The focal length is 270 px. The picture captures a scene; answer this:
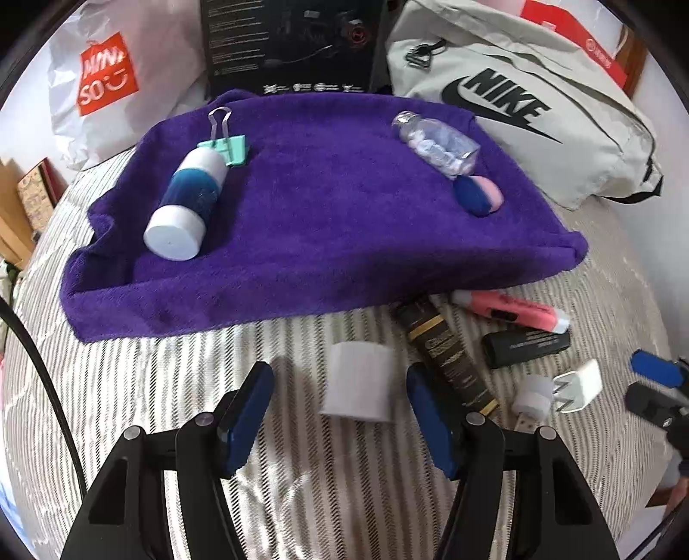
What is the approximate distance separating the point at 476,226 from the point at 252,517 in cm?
22.9

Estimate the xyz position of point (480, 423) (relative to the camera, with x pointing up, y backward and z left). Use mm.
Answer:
(-40, -69, -45)

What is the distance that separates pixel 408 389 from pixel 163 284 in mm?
120

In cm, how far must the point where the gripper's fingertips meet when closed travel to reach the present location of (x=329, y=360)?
0.7

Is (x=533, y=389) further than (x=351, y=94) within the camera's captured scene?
No

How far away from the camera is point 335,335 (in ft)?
0.44

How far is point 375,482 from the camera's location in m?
0.10

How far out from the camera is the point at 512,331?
5.23 inches

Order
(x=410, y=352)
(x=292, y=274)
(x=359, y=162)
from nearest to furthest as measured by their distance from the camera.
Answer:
(x=292, y=274) → (x=410, y=352) → (x=359, y=162)

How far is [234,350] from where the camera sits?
127 mm

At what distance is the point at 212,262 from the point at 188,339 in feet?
0.15

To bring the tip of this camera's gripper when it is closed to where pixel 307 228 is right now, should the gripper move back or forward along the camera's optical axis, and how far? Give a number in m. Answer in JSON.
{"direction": "forward", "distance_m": 0.028}

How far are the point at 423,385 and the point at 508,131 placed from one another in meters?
0.28

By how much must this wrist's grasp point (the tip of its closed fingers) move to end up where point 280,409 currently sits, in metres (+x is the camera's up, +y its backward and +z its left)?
(-0.017, 0.015, 0.028)

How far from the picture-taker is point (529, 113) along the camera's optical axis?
16.9cm

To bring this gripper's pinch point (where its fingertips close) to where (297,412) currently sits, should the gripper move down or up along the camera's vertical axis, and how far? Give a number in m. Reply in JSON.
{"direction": "down", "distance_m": 0.019}

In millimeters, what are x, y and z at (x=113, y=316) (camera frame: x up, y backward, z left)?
(-9, -100, 119)

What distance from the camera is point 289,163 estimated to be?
0.19 metres

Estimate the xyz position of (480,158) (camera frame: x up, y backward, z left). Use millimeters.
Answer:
(136, -202, -135)

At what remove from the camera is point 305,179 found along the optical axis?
0.18 meters

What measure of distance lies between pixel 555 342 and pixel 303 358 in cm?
16.0

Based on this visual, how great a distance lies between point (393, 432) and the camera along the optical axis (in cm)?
11.4

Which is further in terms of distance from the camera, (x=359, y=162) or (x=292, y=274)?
(x=359, y=162)

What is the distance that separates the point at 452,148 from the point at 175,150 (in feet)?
0.81

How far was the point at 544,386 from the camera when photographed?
0.11 m

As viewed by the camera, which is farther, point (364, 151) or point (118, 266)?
point (364, 151)

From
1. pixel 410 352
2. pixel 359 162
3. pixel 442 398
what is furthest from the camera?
pixel 359 162
